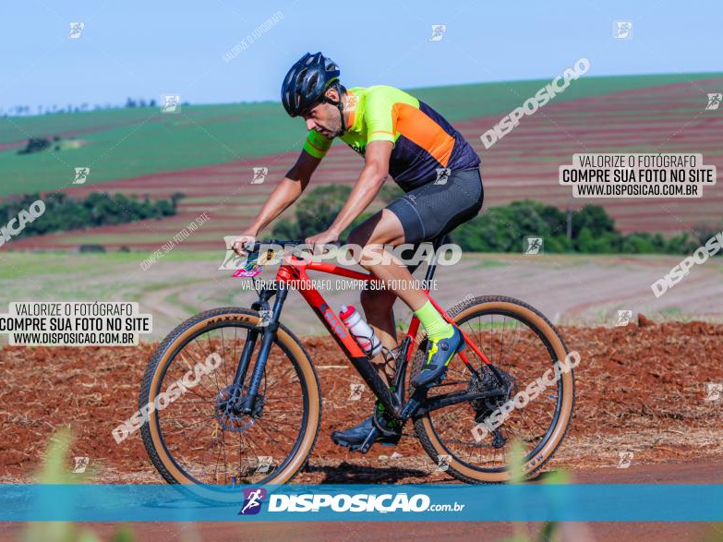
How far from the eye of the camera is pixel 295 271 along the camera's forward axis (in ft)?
34.6

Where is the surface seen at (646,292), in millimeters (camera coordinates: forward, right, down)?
(26817, 3760, 280)

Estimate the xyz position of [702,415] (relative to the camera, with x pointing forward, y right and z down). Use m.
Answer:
(14.36, 2.40, 1.02)

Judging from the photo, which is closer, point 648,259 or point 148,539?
point 148,539

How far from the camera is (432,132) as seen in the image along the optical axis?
36.0ft

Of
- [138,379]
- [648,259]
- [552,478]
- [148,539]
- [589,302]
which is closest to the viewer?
[552,478]

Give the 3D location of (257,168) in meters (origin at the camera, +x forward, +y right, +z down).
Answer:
(18.00, -0.92, -0.91)

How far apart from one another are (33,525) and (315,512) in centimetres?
725

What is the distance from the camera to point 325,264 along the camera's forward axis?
1047 centimetres

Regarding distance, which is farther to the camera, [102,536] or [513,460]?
[102,536]

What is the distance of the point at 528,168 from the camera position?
122 feet

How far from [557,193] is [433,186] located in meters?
24.6

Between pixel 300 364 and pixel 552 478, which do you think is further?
pixel 300 364

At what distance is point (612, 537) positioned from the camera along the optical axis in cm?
903

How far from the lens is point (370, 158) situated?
10.2 metres

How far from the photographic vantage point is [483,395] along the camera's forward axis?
461 inches

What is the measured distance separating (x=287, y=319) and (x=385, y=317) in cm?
1048

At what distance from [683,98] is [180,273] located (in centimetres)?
1437

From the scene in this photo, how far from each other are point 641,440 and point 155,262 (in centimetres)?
1966

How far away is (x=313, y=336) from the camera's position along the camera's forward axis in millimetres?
19217

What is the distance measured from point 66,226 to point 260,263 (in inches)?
1018

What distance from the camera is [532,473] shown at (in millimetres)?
12029

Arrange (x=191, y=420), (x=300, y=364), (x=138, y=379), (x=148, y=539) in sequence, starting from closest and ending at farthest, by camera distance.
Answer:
(x=148, y=539) < (x=300, y=364) < (x=191, y=420) < (x=138, y=379)
